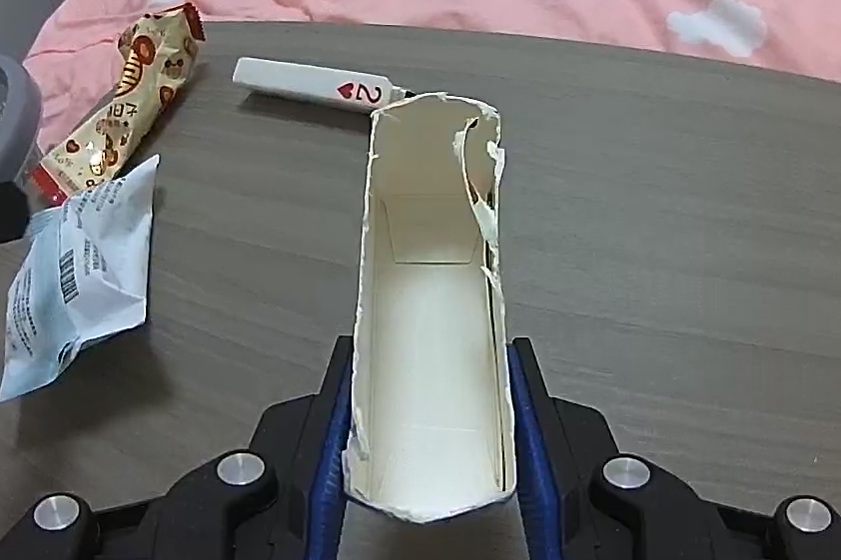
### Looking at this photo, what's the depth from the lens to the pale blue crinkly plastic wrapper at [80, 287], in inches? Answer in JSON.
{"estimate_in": 7.2}

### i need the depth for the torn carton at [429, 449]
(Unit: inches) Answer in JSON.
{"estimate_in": 3.5}

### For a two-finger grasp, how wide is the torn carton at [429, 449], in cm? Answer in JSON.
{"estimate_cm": 2.5}

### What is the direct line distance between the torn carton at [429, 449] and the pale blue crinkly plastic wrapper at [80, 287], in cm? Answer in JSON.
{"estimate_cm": 15.4}

